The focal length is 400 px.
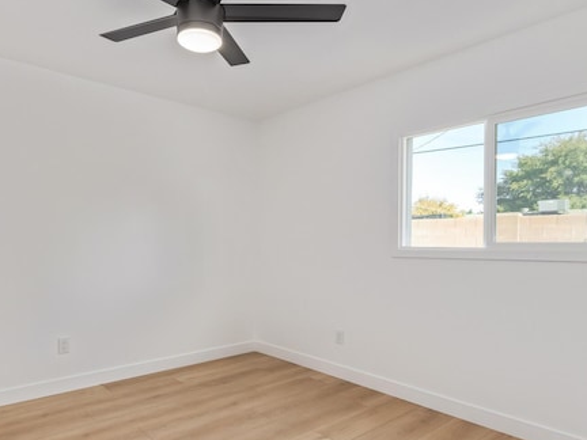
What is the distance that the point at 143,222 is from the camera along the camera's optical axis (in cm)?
336

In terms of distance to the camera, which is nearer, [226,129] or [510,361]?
[510,361]

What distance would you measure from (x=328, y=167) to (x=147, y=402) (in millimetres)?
2447

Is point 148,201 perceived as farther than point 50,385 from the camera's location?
Yes

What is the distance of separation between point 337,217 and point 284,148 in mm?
986

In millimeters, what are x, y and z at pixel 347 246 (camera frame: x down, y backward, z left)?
(234, -3494, -440)

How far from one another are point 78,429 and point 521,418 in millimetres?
2705

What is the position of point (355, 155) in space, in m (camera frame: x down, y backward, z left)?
(-0.54, -3.49, -0.50)

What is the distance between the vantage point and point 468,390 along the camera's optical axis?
2756mm

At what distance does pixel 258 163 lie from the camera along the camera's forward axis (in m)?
4.35

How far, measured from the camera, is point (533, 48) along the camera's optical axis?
264cm

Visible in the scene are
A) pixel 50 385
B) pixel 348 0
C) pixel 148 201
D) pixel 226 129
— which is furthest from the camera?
pixel 226 129

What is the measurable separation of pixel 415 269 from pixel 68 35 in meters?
2.84

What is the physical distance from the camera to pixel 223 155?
404cm

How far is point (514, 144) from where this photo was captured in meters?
2.74

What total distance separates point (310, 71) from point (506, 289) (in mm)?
2026

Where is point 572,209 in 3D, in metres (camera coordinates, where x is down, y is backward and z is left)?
(-0.05, -2.49, -1.56)

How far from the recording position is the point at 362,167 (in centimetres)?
344

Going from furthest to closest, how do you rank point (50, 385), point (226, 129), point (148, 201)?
point (226, 129) → point (148, 201) → point (50, 385)

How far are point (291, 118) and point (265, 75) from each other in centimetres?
91

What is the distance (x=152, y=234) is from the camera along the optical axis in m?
3.41

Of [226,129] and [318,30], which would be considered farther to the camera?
[226,129]

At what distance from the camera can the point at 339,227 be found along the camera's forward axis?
3564mm
